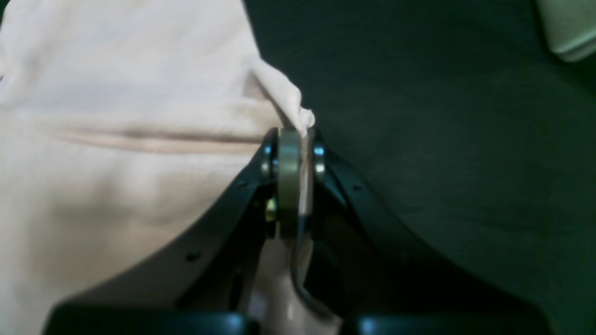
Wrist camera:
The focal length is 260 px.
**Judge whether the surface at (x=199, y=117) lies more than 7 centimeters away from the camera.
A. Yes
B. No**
A

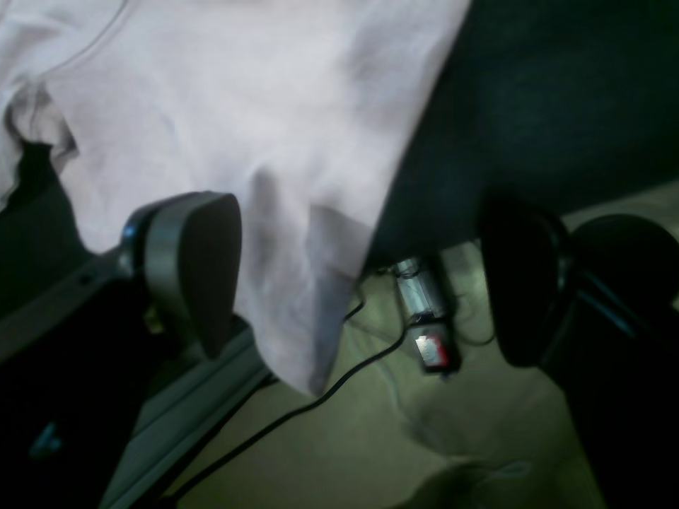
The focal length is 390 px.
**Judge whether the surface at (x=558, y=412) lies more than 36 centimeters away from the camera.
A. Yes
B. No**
A

